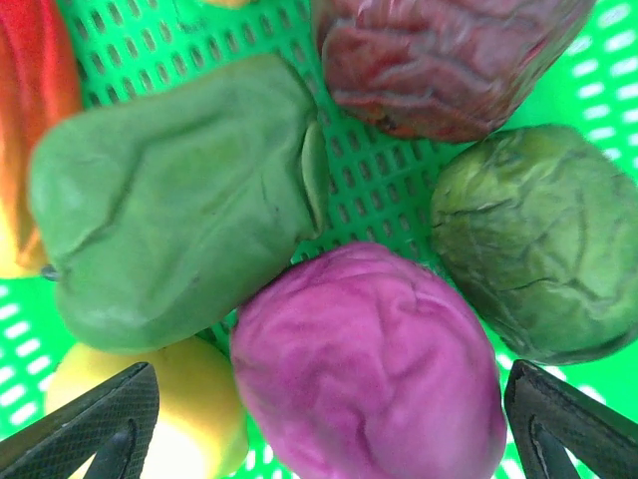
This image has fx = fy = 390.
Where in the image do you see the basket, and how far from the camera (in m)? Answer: [384, 185], 0.14 metres
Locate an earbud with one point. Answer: There isn't an earbud in this view.
